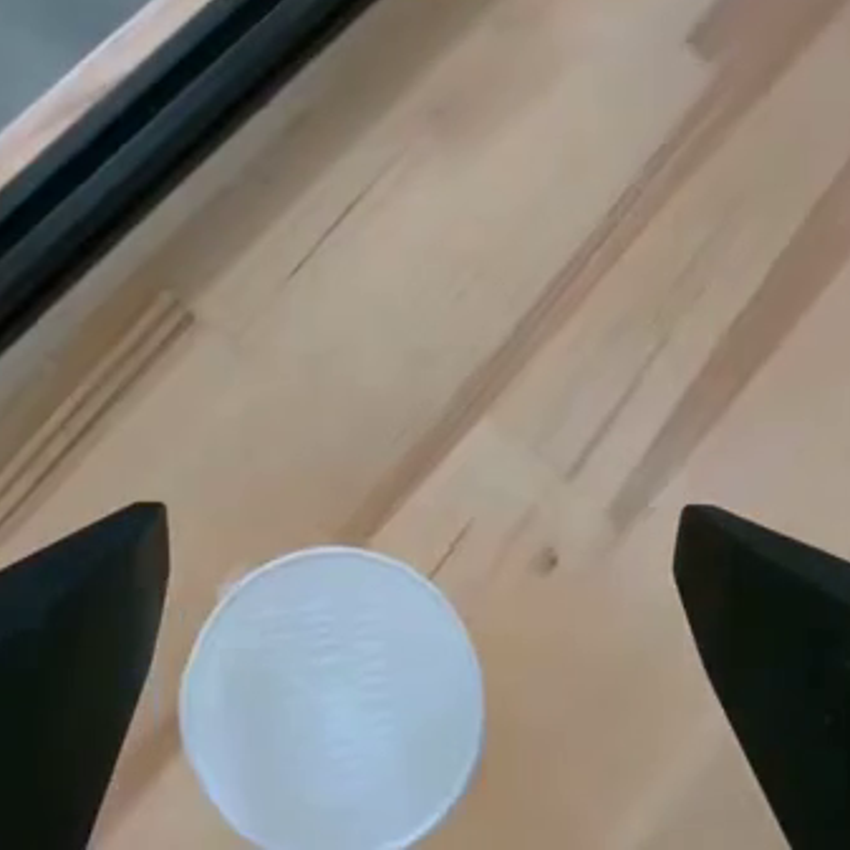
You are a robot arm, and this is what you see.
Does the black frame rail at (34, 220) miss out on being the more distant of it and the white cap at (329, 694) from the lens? no
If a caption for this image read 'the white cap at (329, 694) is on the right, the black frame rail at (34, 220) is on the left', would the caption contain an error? no
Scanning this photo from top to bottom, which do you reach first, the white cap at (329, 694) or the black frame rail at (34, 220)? the black frame rail
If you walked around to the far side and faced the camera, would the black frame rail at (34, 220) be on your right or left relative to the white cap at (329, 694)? right
